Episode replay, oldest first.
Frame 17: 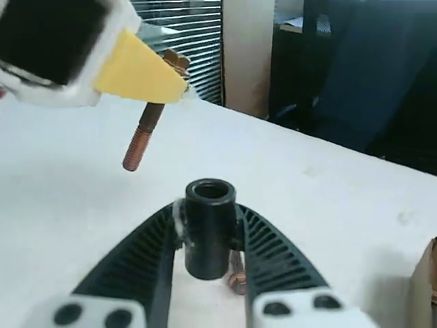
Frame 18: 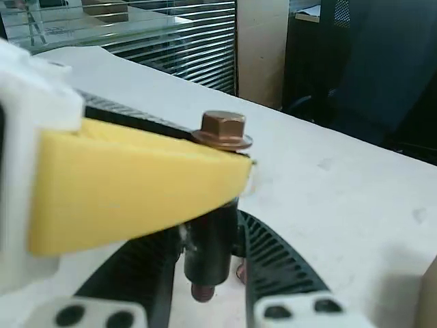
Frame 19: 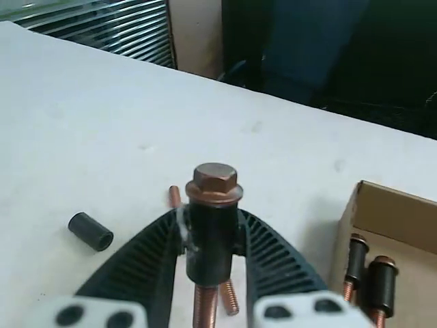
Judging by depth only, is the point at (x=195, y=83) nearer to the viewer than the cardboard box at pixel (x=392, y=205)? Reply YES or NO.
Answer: NO
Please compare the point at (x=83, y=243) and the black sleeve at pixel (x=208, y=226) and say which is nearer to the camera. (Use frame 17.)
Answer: the black sleeve at pixel (x=208, y=226)
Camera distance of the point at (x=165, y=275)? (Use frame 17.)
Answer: 98 mm
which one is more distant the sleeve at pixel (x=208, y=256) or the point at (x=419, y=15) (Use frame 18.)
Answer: the point at (x=419, y=15)
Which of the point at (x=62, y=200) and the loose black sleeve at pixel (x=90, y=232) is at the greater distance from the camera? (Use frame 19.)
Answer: the point at (x=62, y=200)
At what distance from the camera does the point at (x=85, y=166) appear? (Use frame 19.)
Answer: 309 mm
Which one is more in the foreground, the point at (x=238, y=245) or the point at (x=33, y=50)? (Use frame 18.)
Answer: the point at (x=238, y=245)
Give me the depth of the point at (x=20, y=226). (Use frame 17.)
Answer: 281 mm
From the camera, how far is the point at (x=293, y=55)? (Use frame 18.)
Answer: 1287 mm
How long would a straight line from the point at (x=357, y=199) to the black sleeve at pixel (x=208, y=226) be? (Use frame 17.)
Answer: 277 mm
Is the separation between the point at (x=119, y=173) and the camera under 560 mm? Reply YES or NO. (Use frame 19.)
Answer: YES
